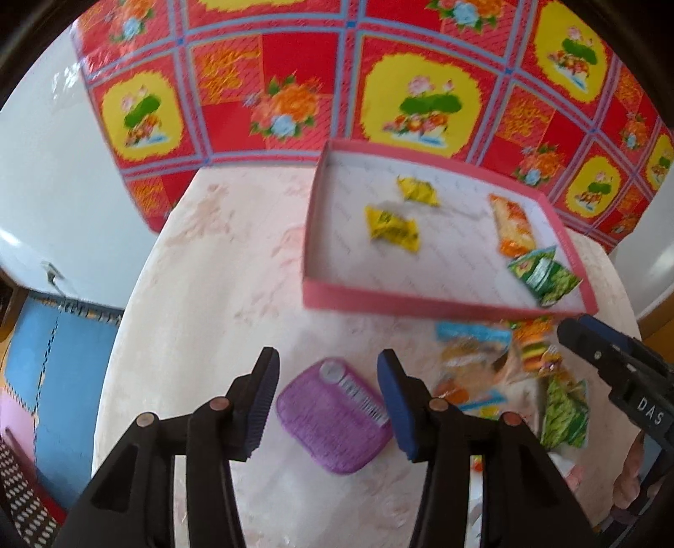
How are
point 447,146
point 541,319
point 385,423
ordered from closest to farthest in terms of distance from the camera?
1. point 385,423
2. point 541,319
3. point 447,146

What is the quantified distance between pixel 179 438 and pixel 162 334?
0.105m

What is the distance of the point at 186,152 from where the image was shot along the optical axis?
228 mm

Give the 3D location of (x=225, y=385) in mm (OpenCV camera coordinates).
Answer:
(-59, 57, 134)

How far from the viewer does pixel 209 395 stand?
130 mm

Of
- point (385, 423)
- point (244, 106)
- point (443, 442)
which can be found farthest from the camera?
point (244, 106)

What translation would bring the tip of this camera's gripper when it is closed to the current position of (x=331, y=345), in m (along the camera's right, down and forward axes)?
(0.003, 0.000, 0.022)

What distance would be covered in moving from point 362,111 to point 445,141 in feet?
0.295

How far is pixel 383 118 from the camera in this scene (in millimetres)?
201

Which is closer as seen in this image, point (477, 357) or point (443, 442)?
point (443, 442)

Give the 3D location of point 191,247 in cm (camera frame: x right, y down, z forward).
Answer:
(-10.7, -3.2, 18.3)

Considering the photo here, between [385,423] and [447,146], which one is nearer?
[385,423]

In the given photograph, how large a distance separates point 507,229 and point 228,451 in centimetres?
26.2

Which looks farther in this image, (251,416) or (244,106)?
(244,106)

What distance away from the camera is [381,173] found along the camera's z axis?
245 mm

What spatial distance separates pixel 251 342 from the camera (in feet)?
0.491

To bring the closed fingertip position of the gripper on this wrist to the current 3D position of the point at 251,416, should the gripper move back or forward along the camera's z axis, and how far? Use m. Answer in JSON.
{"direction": "back", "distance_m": 0.057}

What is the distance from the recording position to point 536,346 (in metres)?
0.134

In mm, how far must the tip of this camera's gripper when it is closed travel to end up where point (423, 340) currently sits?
68

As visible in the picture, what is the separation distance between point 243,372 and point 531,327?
199mm

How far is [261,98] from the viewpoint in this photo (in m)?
0.185

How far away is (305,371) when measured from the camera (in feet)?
0.423

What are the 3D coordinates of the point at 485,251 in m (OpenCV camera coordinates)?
(0.144, -0.033, 0.202)

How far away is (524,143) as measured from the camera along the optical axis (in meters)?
0.187

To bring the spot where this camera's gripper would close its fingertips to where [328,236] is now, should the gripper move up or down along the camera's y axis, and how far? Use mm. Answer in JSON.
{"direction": "up", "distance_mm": 74}

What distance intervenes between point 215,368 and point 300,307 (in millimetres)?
66

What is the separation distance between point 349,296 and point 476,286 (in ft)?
0.369
